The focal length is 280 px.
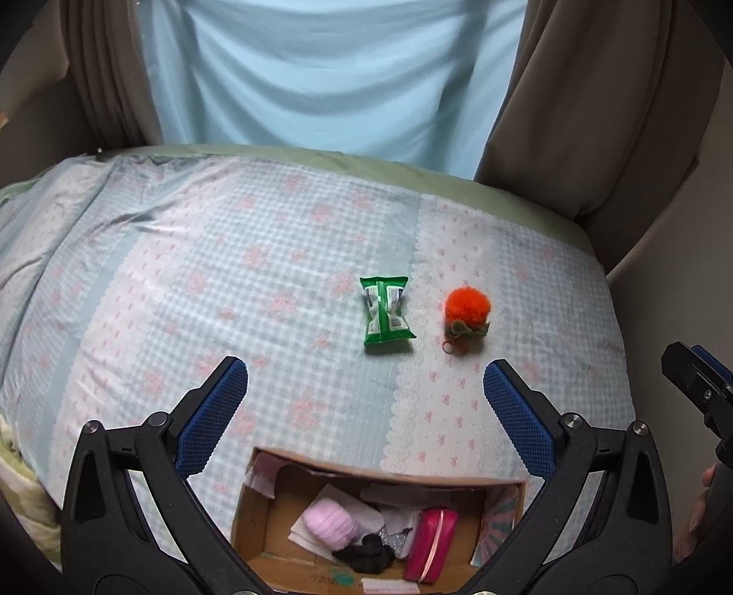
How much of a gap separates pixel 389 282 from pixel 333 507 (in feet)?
1.116

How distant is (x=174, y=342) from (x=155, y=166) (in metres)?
0.593

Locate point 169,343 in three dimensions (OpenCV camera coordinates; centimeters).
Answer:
(-32.8, 10.5, 37.6)

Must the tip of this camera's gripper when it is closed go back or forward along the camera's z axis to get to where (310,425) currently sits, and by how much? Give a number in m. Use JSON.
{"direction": "forward", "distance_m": 0.217}

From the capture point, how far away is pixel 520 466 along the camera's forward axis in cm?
32.0

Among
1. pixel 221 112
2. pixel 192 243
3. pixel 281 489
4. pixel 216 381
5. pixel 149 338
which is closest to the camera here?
pixel 216 381

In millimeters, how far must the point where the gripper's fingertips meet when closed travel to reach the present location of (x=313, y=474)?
287

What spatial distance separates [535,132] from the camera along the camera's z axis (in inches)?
20.60

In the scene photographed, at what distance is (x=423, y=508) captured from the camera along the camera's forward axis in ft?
0.871

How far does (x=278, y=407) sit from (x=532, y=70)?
80.3cm

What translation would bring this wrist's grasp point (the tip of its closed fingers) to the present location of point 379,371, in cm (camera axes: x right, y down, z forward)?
(1.8, 10.0, 26.9)

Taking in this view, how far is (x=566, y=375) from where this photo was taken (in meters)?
0.403

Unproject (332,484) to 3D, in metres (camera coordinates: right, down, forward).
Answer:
(-0.045, 0.266, 0.294)

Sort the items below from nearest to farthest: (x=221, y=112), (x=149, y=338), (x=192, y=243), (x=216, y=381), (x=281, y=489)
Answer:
(x=216, y=381)
(x=281, y=489)
(x=149, y=338)
(x=192, y=243)
(x=221, y=112)

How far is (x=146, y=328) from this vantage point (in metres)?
0.381

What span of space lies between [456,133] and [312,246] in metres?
0.619

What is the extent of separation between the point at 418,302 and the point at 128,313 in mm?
543

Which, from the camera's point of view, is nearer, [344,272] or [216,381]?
[216,381]

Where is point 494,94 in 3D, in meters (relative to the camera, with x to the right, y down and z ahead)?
(0.374, -0.543, 0.637)

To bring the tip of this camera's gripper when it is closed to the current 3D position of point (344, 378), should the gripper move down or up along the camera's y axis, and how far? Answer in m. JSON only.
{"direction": "down", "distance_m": 0.108}

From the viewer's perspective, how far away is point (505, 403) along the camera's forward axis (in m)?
0.089

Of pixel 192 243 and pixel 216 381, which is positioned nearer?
pixel 216 381

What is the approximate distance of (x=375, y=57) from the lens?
0.627 metres

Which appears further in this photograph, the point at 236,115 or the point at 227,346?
the point at 236,115

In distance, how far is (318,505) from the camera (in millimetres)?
251

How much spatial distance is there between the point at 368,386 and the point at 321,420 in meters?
0.084

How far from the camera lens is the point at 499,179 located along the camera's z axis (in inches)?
27.14
